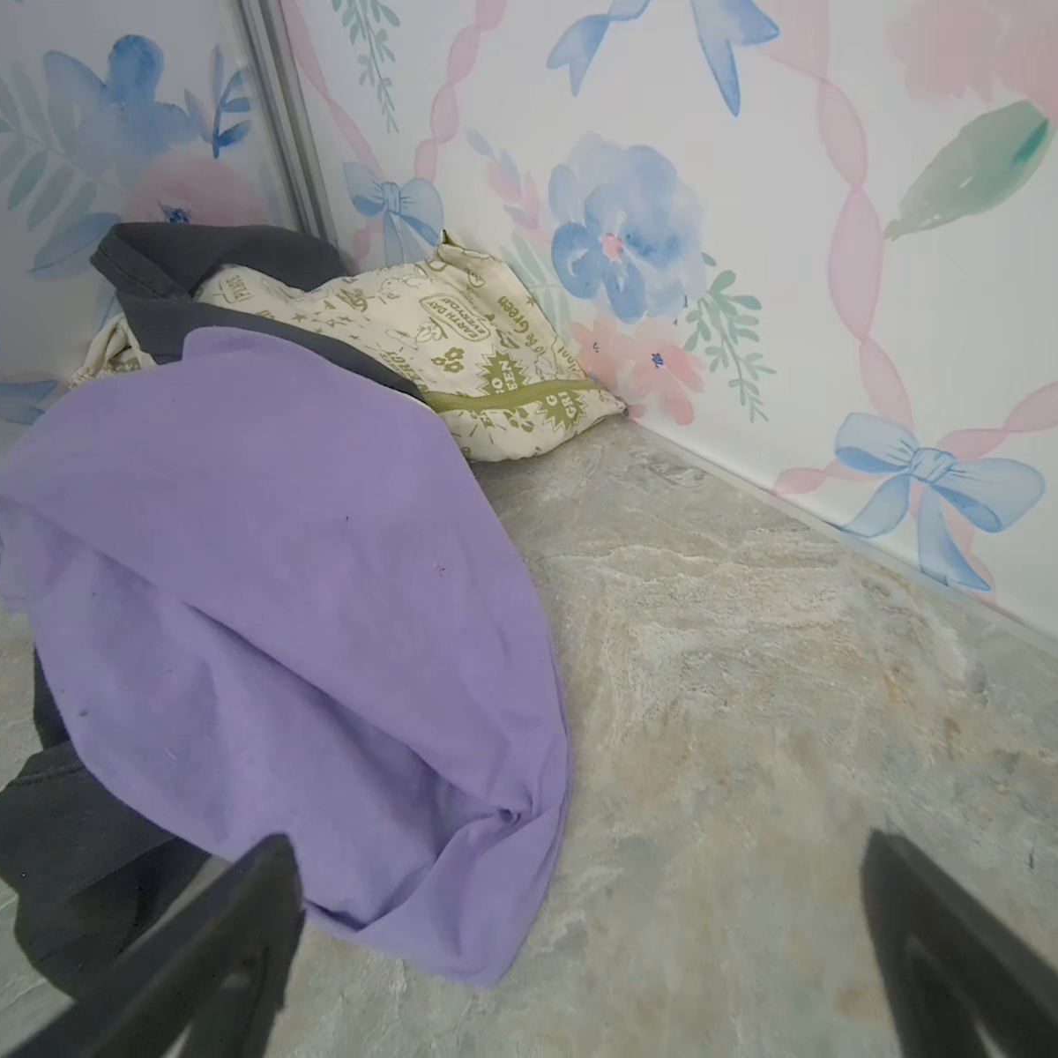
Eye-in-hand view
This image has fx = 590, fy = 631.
When the lavender cloth at (249,548) is dragged toward the photo's centre, which side of it trails, right or left? Answer: left
Would pulling the dark charcoal garment at (155,262) to the left bring it closer to the centre of the photo? Answer: no
Which way should the camera pan to push the dark charcoal garment at (155,262) further from the centre of the view, right or left? Answer: right
